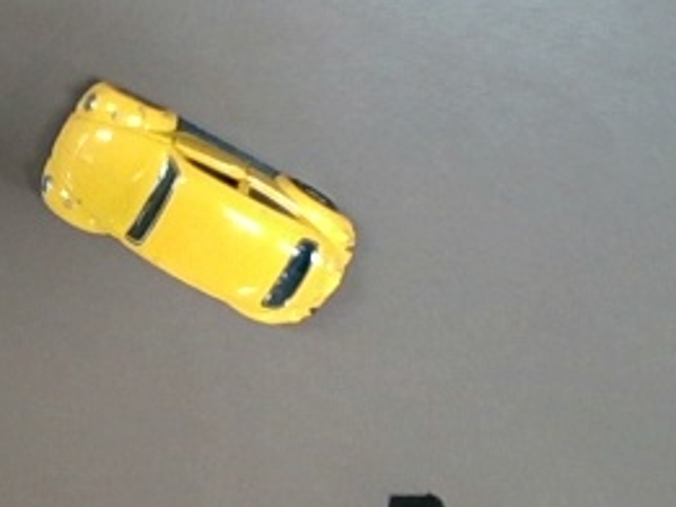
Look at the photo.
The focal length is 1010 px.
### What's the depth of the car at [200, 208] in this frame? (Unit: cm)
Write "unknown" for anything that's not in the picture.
29.3

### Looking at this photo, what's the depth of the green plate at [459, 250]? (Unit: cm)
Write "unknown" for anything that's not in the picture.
unknown

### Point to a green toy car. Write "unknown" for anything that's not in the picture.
unknown

